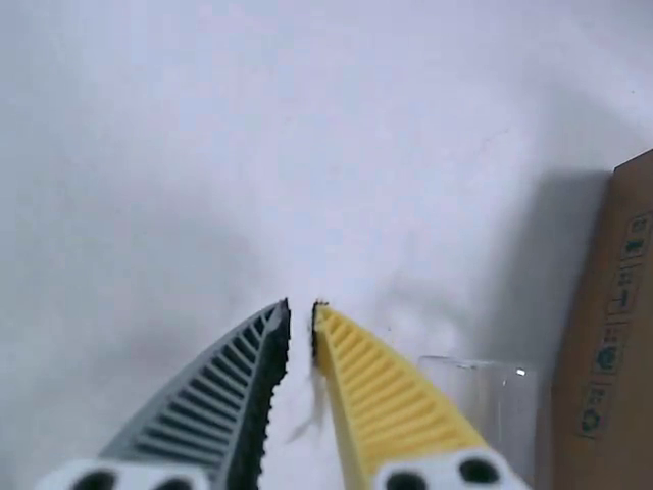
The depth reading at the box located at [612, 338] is 6.3 inches.
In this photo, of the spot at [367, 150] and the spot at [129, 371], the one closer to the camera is the spot at [129, 371].
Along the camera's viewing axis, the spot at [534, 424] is 6.7 inches out.
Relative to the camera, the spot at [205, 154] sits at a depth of 6.7 inches.
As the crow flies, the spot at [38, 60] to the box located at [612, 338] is 9.0 inches.
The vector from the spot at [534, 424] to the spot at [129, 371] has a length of 5.7 inches.
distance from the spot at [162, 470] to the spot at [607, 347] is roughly 5.9 inches
